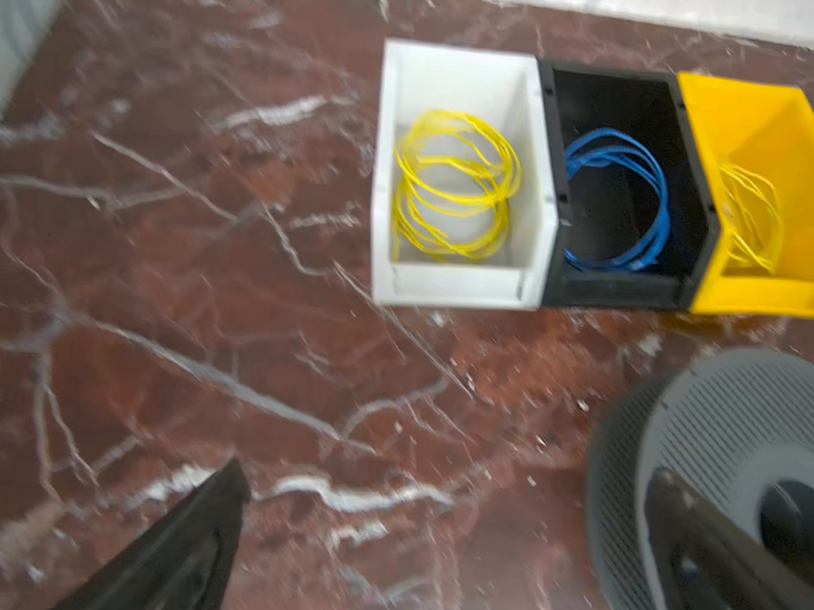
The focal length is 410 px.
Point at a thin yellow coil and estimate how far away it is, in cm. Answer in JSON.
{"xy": [418, 196], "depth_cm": 32.5}
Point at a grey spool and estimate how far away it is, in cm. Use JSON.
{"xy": [759, 427], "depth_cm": 25.1}
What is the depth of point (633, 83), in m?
0.336
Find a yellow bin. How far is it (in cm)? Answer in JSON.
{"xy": [756, 127], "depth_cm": 36.6}
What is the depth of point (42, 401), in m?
0.265
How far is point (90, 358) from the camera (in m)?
0.278
